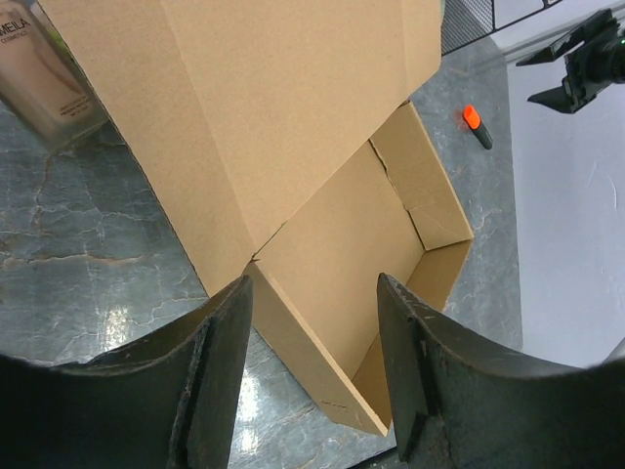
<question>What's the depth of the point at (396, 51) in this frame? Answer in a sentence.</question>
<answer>The point at (396, 51) sits 33.2 centimetres from the camera.</answer>
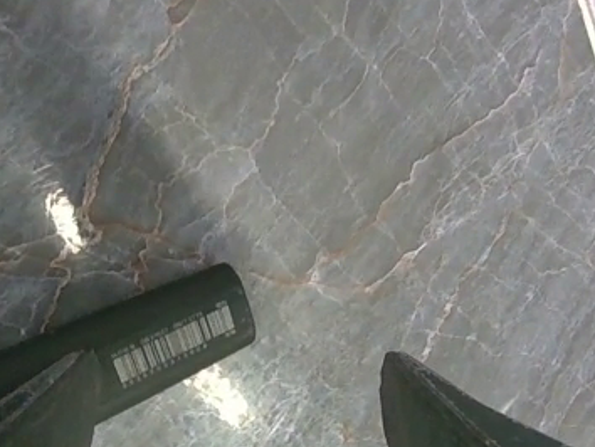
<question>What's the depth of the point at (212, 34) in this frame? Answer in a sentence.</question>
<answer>The point at (212, 34) sits 16.5 centimetres from the camera.</answer>
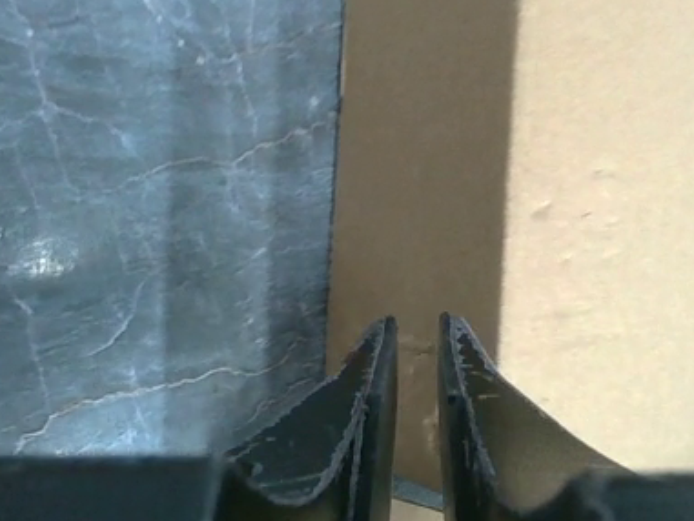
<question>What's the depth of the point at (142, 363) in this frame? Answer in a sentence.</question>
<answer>The point at (142, 363) sits 16.5 centimetres from the camera.</answer>
